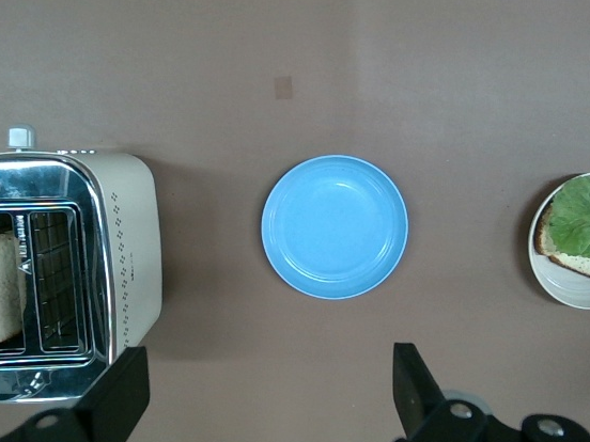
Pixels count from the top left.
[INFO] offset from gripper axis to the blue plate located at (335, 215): Right: 5.9 centimetres and up: 0.2 centimetres
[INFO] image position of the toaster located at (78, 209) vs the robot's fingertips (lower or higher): Higher
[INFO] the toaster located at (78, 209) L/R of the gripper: Left
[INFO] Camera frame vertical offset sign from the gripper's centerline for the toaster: Up
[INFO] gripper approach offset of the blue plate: 41.1 centimetres
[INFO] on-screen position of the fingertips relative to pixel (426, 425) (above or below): Above
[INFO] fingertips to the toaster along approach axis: 22.8 centimetres
